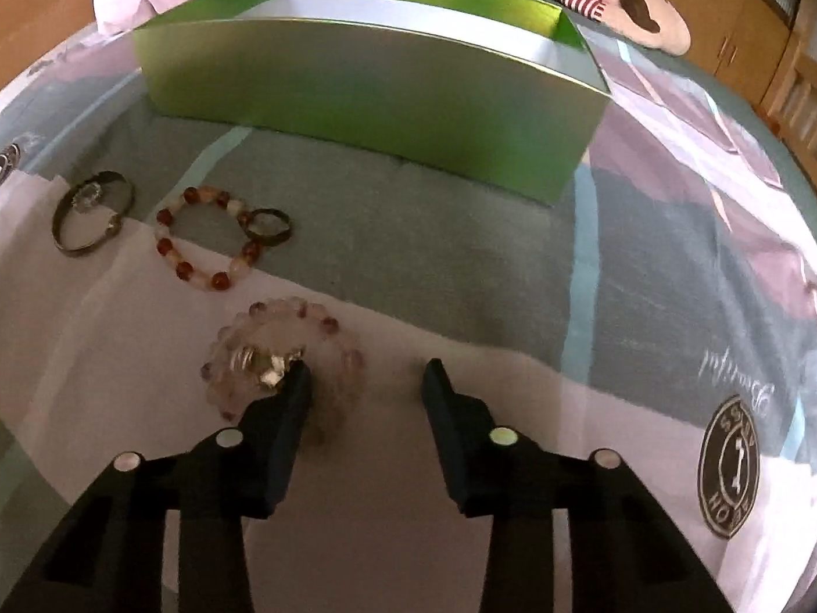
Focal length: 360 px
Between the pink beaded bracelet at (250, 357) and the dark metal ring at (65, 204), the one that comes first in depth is the pink beaded bracelet.
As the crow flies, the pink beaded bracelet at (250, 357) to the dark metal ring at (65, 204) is 7 in.
